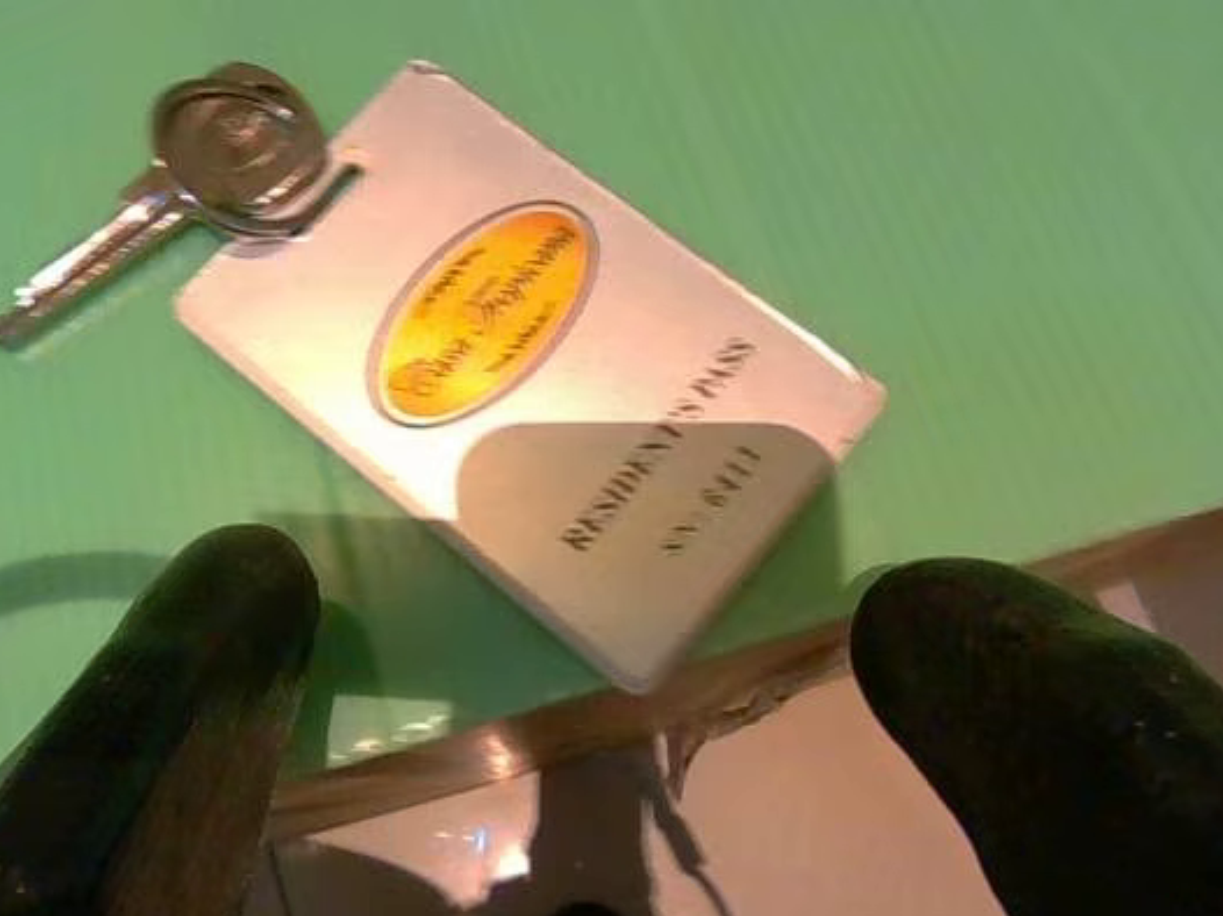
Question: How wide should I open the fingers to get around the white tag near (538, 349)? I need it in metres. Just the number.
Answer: 0.054

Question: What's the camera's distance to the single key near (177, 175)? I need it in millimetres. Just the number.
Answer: 132

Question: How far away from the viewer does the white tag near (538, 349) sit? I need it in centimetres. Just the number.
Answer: 12.7

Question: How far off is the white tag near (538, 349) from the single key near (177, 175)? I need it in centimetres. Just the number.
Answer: 5.8

